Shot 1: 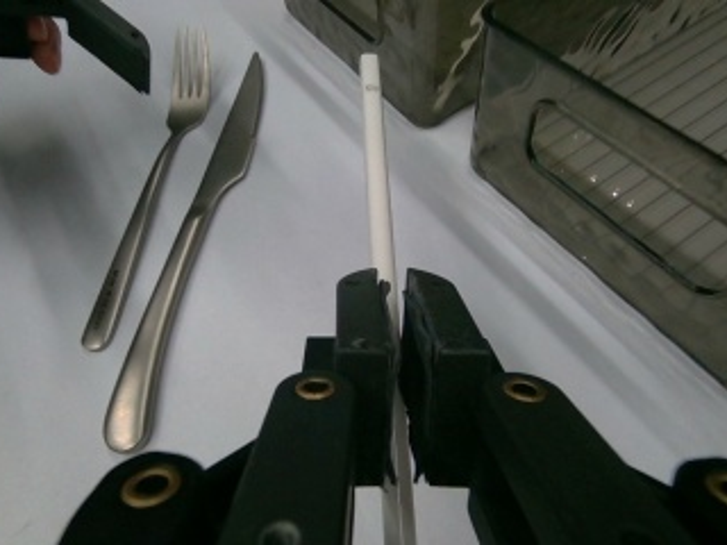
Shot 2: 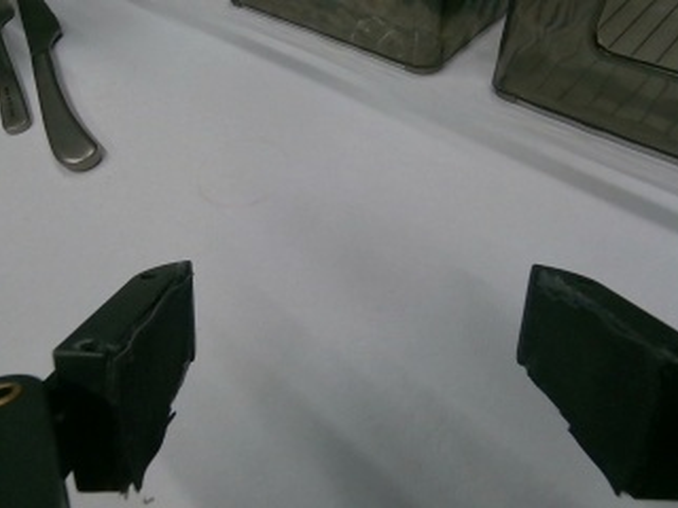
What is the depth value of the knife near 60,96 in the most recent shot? 227 mm.
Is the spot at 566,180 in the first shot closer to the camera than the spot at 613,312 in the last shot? No.
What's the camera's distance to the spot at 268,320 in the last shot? 148 mm.
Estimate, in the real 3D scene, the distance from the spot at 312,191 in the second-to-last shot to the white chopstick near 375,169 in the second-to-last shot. 129 mm.
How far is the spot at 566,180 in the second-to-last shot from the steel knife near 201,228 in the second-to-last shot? 160 mm.
